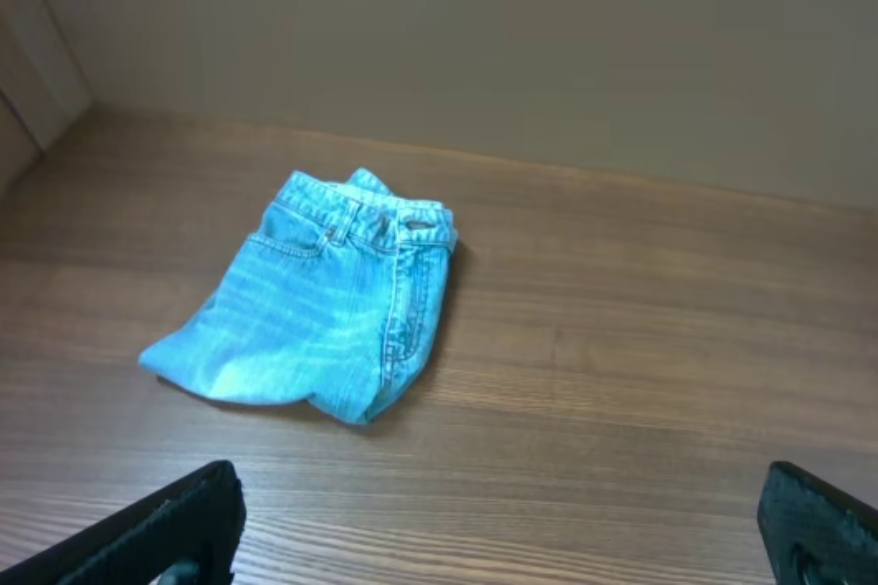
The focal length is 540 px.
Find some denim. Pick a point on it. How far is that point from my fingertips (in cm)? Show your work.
Where the fingertips would meet: pixel (500, 488), depth: about 9.5 cm
Denim: pixel (314, 323), depth: about 51.4 cm
Forward = object depth - fingertip depth = 51.4 - 9.5 = 41.9 cm
Right of the fingertips: about -18.2 cm
Down from the fingertips: about -1.0 cm
Total distance = sqrt(forward^2 + right^2 + down^2) = sqrt(41.9^2 + (-18.2)^2 + (-1.0)^2) = 45.7 cm
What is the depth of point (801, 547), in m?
0.083
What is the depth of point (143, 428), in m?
0.456
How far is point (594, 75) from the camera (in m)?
0.640
